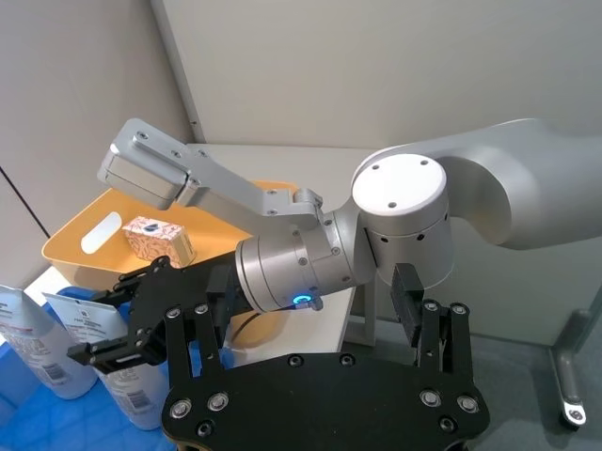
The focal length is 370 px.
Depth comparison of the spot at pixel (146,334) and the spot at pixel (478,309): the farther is the spot at pixel (478,309).
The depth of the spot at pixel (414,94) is 28.2 in.
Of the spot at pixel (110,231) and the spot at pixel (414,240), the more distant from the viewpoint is the spot at pixel (110,231).
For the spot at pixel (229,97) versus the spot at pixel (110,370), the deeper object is the spot at pixel (229,97).
